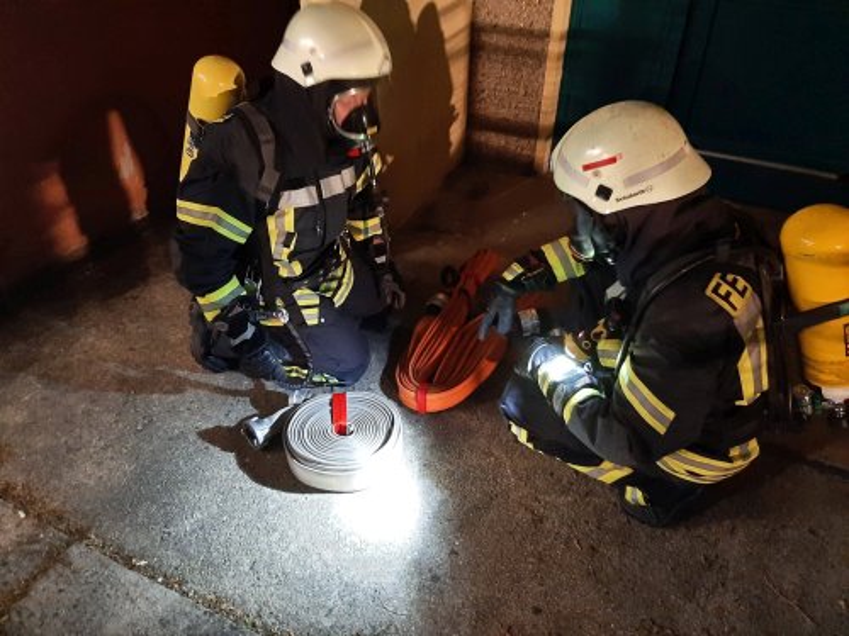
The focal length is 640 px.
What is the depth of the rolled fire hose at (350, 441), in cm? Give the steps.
Edge pixels: (282, 441), (402, 441)
Actual size: about 36.2 cm
Apparent size = 402 - 282 = 120 px
Depth = focal length * actual size / apparent size = 640 * 36.2 / 120 = 193.1 cm
